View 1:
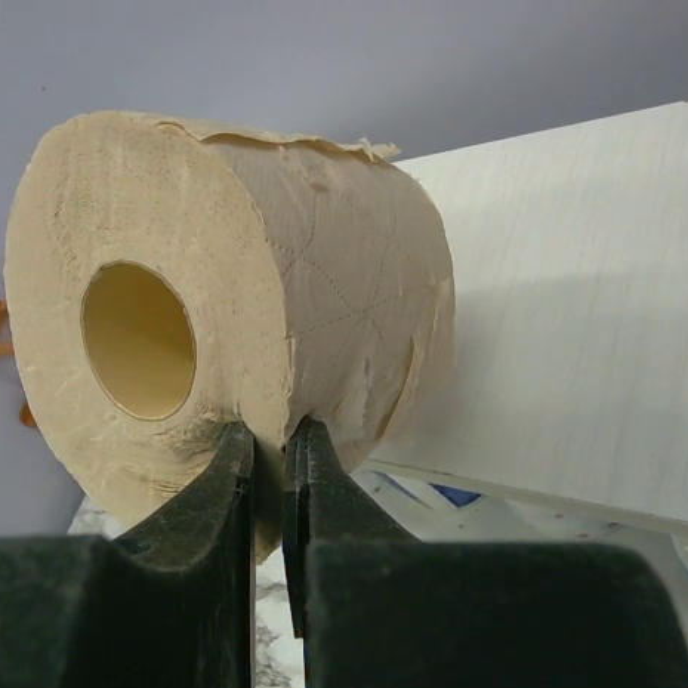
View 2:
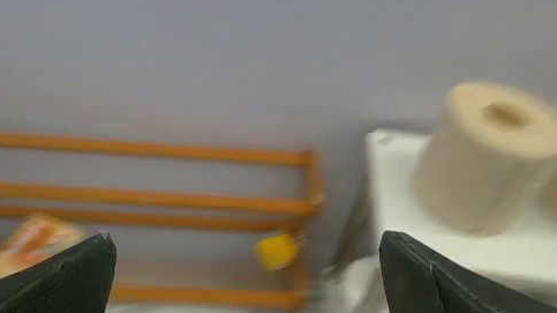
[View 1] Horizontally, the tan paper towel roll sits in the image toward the left.
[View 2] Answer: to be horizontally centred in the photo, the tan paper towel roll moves left.
